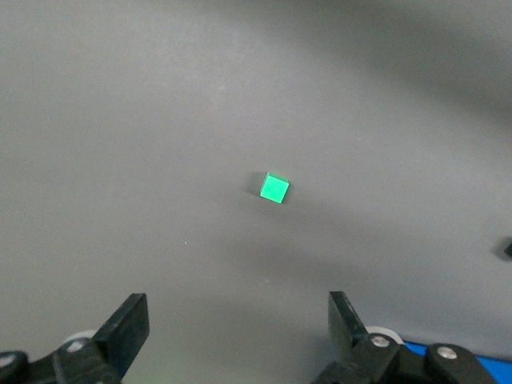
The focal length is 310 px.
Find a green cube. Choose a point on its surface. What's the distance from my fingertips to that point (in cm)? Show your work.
Where the fingertips would meet: pixel (239, 312), depth ≈ 16.4 cm
Green cube: pixel (274, 187), depth ≈ 49.0 cm
Forward = object depth − fingertip depth = 49.0 − 16.4 = 32.6 cm
Right of the fingertips ≈ 3.6 cm
Down from the fingertips ≈ -7.5 cm
Distance = √(forward² + right² + down²) = √(32.6² + 3.6² + (-7.5)²) = 33.6 cm
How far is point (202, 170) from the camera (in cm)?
51.8
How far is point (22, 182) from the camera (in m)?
0.52
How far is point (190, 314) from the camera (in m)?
0.57
